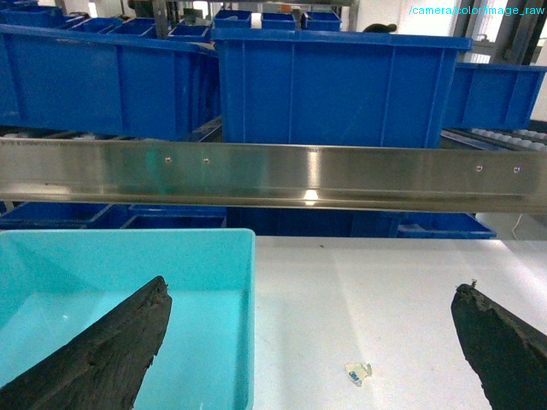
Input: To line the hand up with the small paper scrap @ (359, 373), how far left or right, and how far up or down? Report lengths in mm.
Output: 74 mm to the right, 274 mm down.
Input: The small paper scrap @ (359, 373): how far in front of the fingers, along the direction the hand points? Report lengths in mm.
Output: 161 mm.
